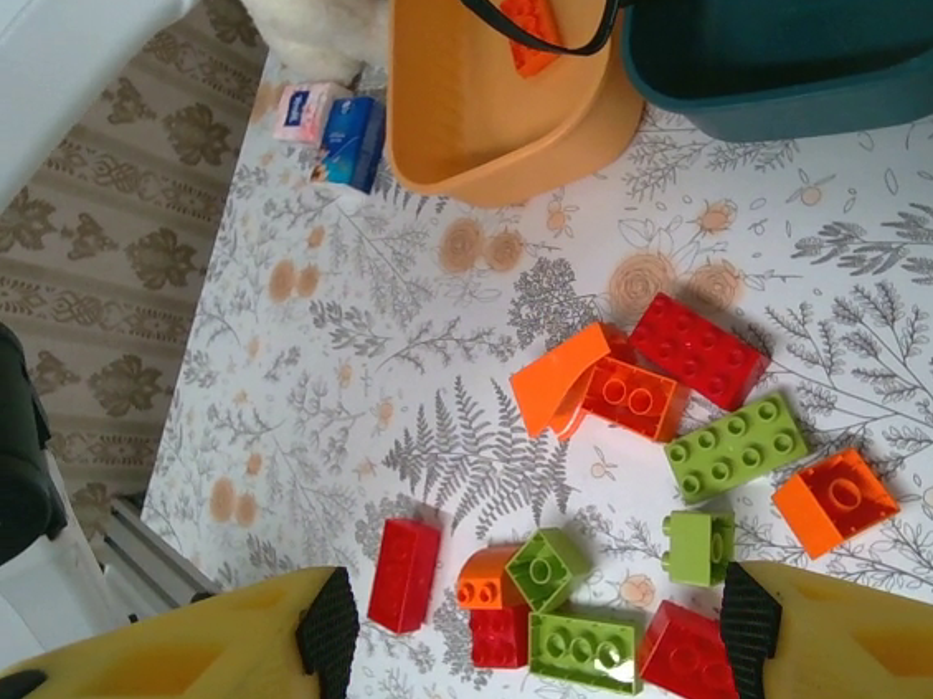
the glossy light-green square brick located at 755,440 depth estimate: 30 cm
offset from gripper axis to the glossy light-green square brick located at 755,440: Right: 10 cm, down: 9 cm
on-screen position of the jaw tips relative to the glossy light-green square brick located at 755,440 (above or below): Below
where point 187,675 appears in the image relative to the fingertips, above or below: Below
